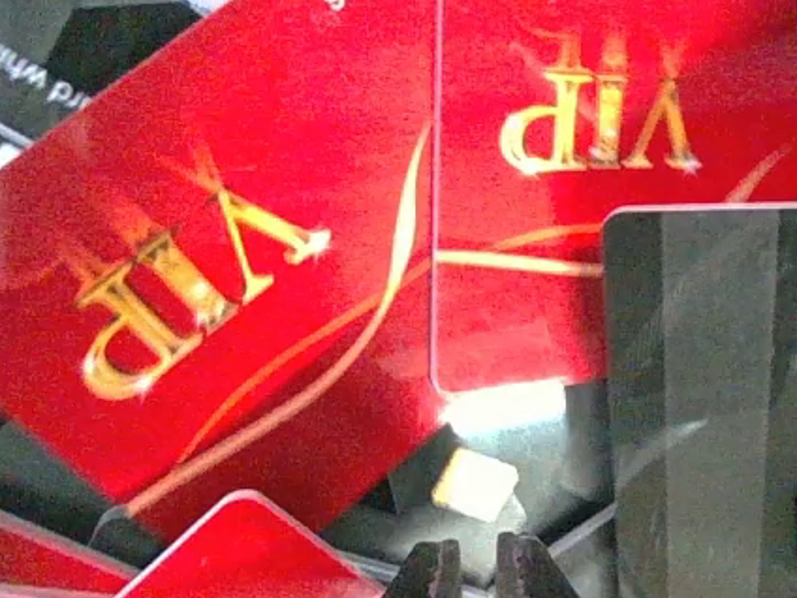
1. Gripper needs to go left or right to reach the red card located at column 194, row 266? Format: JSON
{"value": "left"}
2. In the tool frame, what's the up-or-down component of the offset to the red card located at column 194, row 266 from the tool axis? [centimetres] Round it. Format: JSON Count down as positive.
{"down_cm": -4}
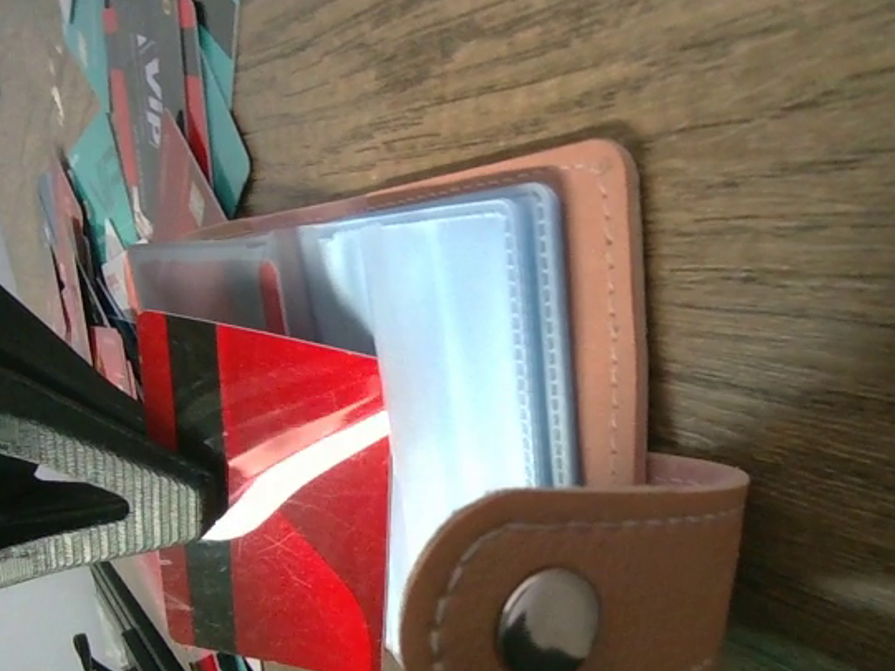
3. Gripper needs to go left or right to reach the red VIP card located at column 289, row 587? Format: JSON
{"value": "left"}
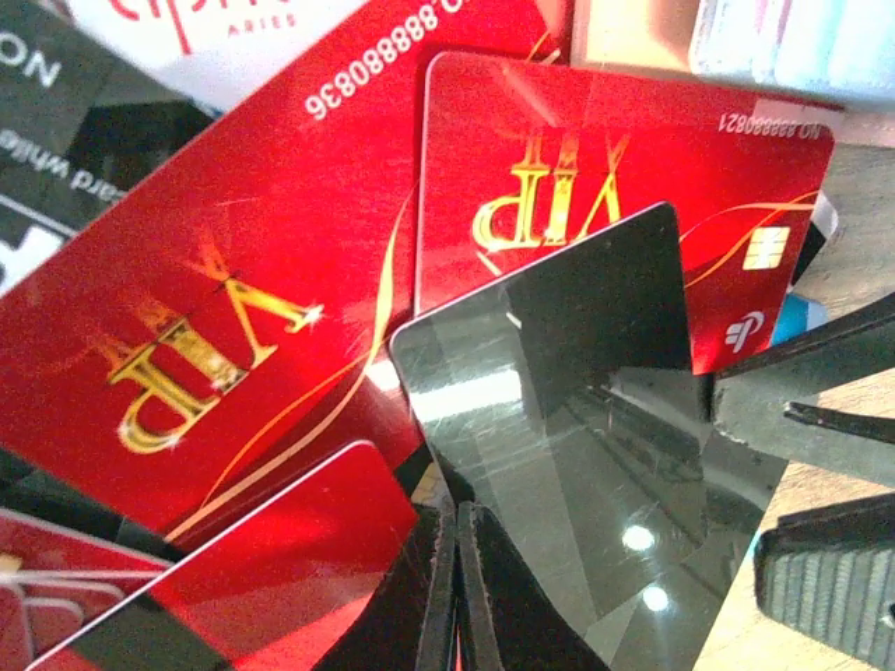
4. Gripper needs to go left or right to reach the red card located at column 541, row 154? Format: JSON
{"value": "right"}
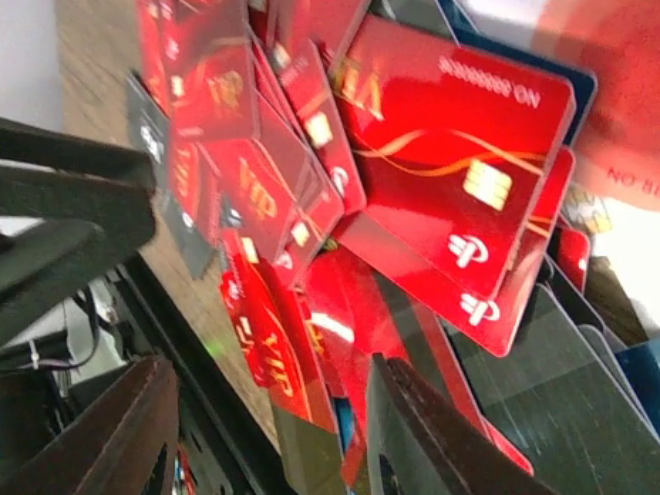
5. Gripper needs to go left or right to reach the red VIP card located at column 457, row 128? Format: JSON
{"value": "right"}
